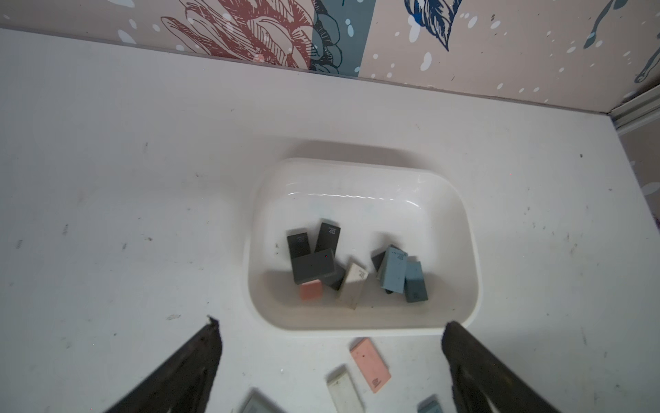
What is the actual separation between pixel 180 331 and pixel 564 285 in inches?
19.89

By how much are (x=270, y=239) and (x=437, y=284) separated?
218 mm

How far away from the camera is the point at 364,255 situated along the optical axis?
0.971 feet

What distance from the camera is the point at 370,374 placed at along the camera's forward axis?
0.822ft

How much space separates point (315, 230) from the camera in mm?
295

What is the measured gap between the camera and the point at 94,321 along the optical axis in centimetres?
23.3

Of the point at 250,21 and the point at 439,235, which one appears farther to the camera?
the point at 250,21

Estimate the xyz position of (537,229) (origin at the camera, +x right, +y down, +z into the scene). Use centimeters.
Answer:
(32.2, 3.9, 35.6)

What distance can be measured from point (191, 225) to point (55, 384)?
0.564ft

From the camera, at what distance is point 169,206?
0.913ft

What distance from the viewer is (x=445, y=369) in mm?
274

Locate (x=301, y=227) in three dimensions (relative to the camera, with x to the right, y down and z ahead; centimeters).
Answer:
(-3.4, 3.1, 29.3)

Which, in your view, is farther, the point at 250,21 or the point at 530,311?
the point at 250,21

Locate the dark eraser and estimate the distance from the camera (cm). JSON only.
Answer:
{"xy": [313, 268], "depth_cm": 24.1}

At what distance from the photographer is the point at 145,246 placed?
0.261 metres

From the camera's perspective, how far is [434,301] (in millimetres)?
286

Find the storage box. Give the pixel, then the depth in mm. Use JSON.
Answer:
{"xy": [358, 178], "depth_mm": 282}

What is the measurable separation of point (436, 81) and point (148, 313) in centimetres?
53.8

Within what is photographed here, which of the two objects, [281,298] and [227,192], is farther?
[227,192]
